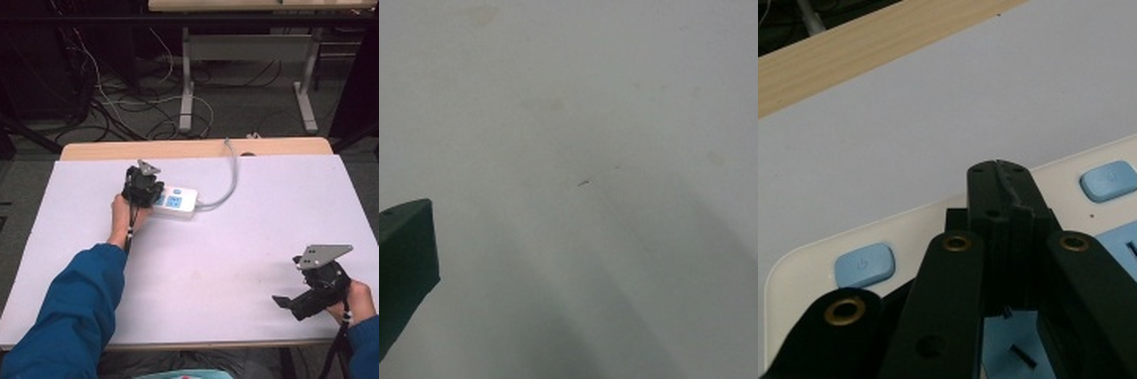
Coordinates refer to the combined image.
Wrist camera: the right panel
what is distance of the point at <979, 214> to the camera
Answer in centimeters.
7.9 centimeters.
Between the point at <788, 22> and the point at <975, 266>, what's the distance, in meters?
1.627 meters.
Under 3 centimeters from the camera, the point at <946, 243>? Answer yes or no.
No.
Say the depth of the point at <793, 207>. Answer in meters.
0.161 meters.
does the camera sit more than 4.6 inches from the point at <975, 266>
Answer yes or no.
No.
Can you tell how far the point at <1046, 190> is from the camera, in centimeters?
11.2 centimeters.
